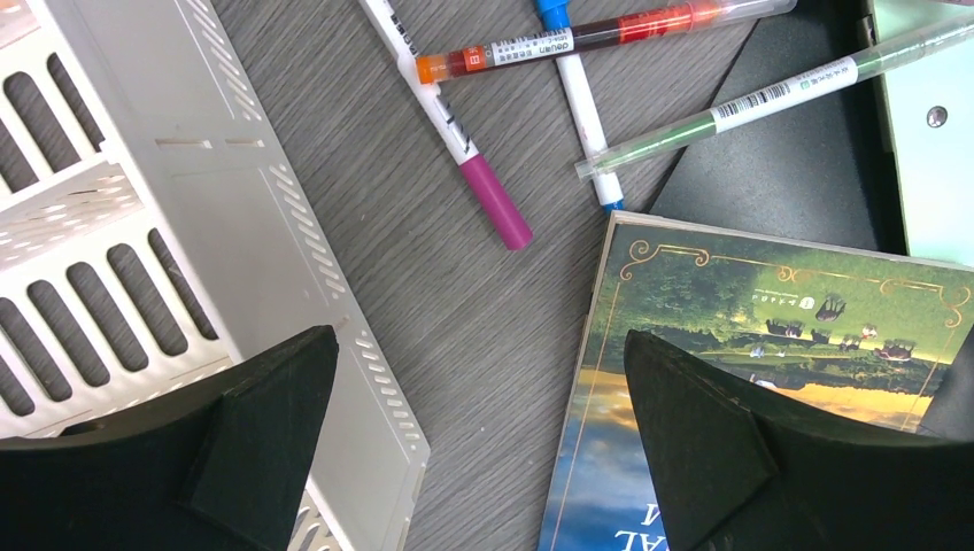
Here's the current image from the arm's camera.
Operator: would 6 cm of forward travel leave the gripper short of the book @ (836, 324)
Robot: no
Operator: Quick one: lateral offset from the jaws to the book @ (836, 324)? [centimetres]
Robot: right 14.3
